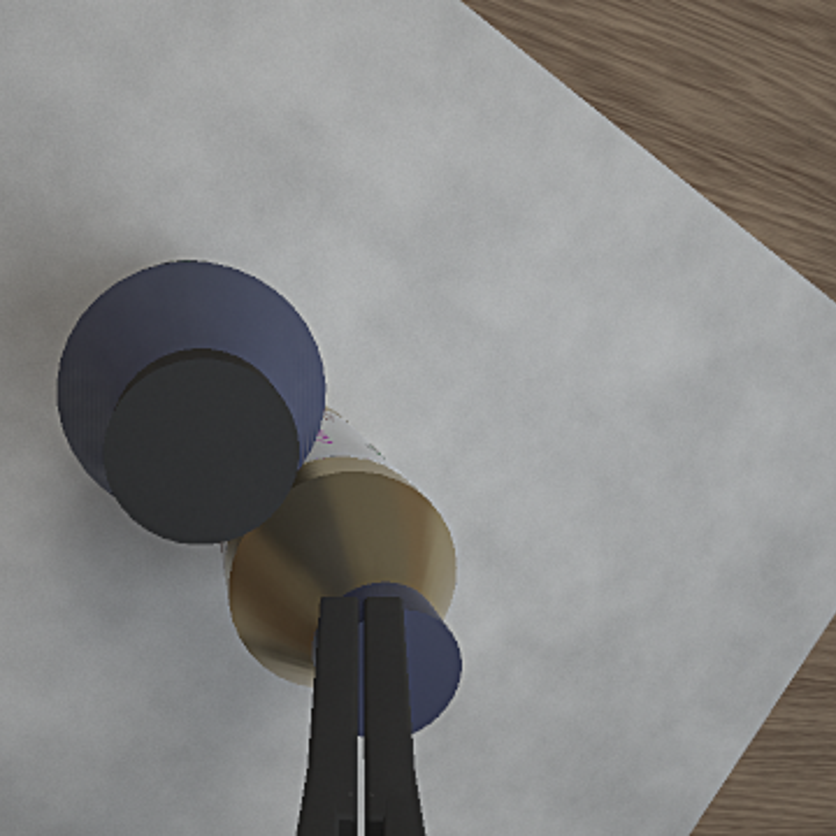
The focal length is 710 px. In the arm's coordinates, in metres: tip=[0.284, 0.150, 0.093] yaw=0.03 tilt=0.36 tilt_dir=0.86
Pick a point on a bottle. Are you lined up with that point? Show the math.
Bottle: at (347, 553)
Going straight down, the gripper lands at: (323, 539)
Gap right in the picture ~ 0.004 m
Gap up in the picture ~ -0.002 m
Picture right, in the arm's axes = (cos(yaw), sin(yaw)) = (cos(0.03), sin(0.03)) = (1.000, 0.030)
Picture up, in the arm's axes = (-sin(yaw), cos(yaw)) = (-0.030, 1.000)
Move = gap right * picture right + gap up * picture up = 0.004 * (1.000, 0.030) + (-0.002) * (-0.030, 1.000) = (0.004, -0.002) m
New position = tip + move = (0.284, 0.150) + (0.004, -0.002) = (0.288, 0.148) m
Length of the move = sqrt(0.004**2 + (-0.002)**2) = 0.004 m
Lined up (within 0.02 m)? 0.004 < 0.02, so yes
